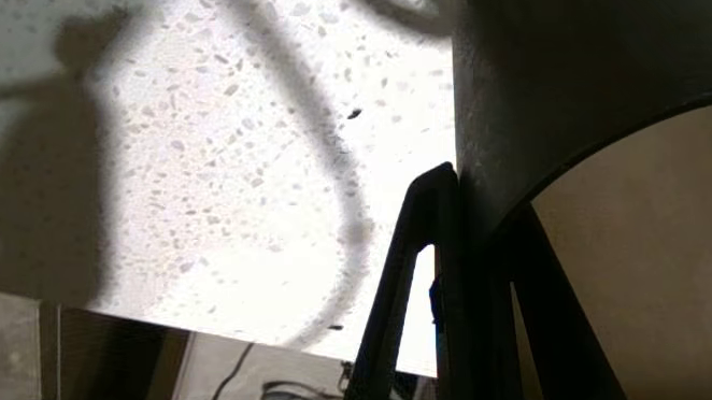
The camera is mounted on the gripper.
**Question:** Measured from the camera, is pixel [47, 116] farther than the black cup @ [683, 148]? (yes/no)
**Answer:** Yes

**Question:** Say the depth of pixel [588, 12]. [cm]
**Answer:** I'd say 11 cm.

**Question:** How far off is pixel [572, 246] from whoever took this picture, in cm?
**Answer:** Estimated at 17 cm.

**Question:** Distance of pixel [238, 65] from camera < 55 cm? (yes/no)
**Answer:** Yes

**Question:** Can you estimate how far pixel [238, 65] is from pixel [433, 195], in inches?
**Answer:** About 5 in.

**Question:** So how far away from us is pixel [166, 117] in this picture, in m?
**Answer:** 0.25 m.

